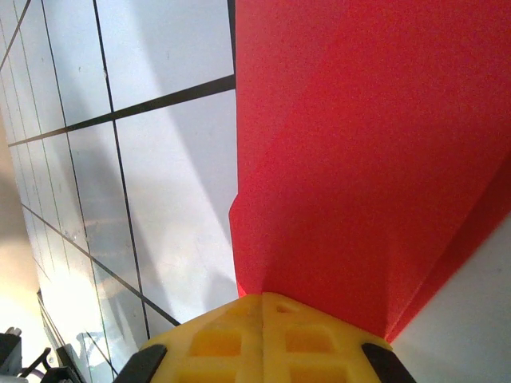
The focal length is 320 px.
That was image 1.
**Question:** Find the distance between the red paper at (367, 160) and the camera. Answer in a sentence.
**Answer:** That's 6.0cm.

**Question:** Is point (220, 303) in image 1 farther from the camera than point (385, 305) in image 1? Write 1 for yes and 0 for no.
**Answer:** 1

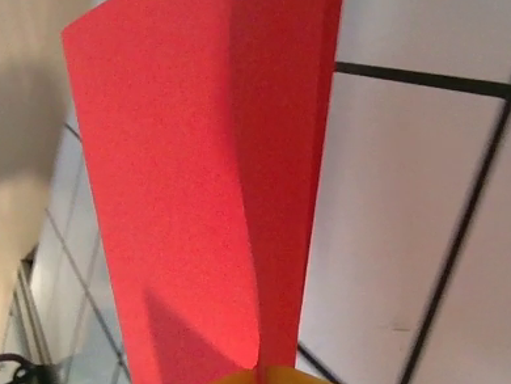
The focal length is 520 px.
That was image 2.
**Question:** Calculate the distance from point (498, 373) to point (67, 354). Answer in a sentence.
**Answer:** I'd say 38.9cm.

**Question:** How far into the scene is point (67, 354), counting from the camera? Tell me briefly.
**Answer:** Depth: 43.2cm.

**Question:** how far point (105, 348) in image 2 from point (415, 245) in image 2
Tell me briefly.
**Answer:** Roughly 27.3cm in a straight line.

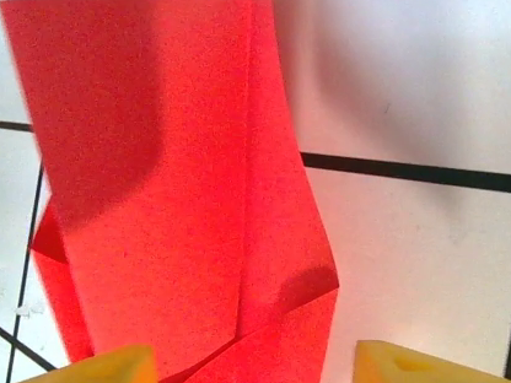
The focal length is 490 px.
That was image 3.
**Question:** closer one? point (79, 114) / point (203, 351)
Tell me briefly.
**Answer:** Point (79, 114), I think.

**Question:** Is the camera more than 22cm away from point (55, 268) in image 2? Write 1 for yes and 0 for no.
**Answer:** 1

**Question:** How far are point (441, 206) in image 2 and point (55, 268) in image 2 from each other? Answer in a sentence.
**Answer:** I get 44.9cm.

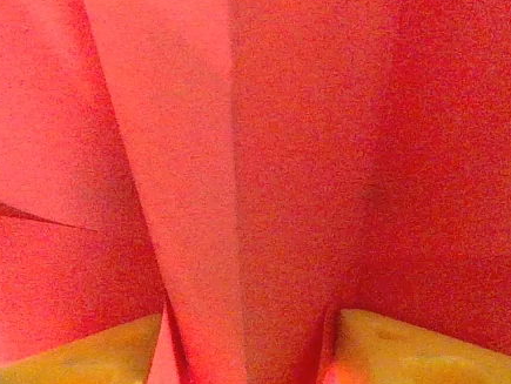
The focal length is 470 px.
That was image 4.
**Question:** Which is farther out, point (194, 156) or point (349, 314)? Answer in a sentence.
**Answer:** Point (349, 314) lies farther out.

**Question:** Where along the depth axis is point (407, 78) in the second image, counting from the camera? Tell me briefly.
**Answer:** About 16.3cm.

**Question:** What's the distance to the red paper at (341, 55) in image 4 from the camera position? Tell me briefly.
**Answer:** Maybe 6.0cm.

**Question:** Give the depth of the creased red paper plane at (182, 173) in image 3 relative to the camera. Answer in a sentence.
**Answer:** The camera is 12.7cm from the creased red paper plane at (182, 173) in image 3.

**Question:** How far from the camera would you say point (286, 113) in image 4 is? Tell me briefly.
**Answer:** Roughly 5.9cm from the viewpoint.

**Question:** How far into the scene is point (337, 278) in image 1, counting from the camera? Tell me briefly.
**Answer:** 7.1cm or so.

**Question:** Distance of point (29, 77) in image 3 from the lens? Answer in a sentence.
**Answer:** Point (29, 77) in image 3 sits about 10.2cm away.

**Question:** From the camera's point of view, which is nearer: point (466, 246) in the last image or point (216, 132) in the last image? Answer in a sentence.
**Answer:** Point (216, 132) in the last image is nearer.

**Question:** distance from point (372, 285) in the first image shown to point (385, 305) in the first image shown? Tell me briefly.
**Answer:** Best guess: 0.5cm.

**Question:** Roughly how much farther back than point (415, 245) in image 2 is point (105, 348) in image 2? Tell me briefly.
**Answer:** Around 20.7cm, I think.

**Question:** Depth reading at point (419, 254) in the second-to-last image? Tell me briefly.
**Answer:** 11.3cm or so.

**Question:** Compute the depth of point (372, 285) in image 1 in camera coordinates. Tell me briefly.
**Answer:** Around 6.5cm.

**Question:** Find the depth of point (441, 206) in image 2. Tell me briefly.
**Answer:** Around 14.5cm.

